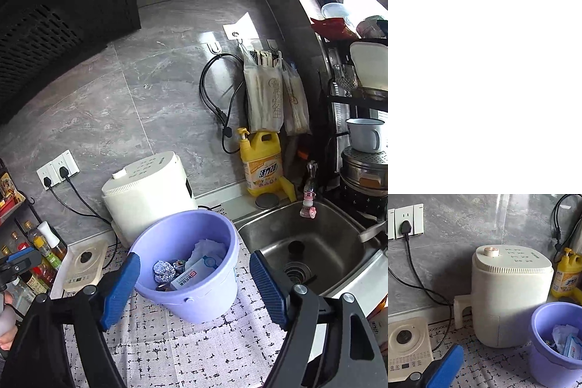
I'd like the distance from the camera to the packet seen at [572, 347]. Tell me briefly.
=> The depth is 30.4 cm.
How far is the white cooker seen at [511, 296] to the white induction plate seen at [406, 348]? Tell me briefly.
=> Around 34.3 cm, point to point.
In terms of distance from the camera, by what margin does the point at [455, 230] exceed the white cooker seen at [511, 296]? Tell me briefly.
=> Just about 10.2 cm.
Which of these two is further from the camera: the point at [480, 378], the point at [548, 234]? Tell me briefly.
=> It would be the point at [548, 234].
